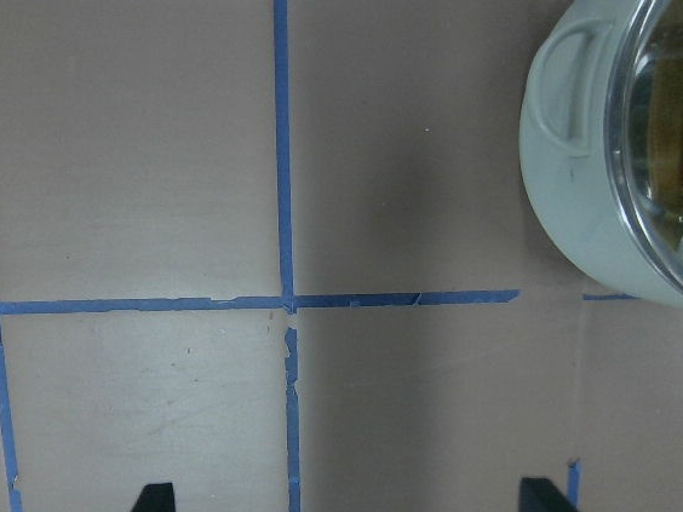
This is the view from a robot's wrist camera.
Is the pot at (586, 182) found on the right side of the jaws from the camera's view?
yep
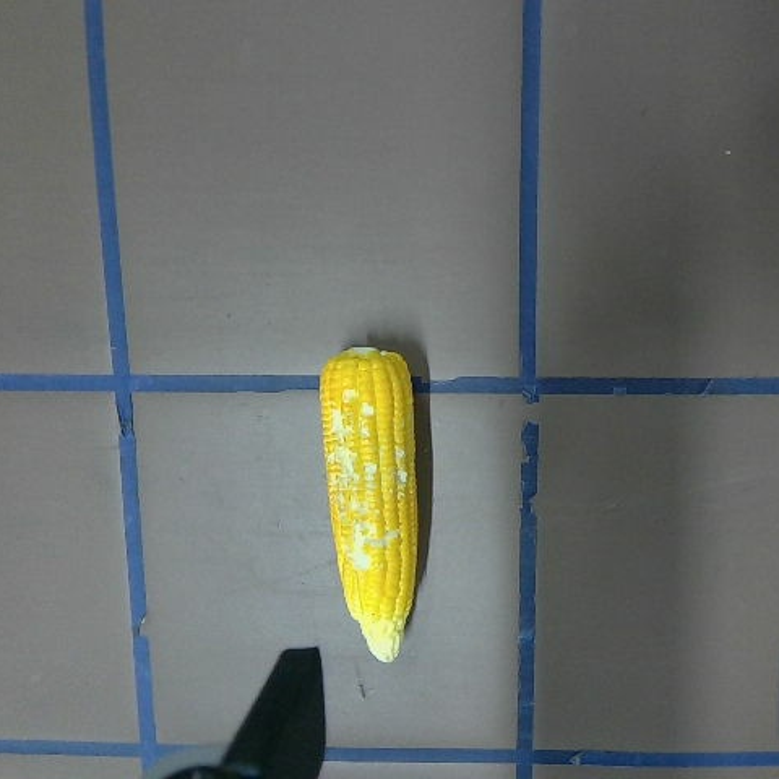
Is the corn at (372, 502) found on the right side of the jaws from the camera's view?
nope
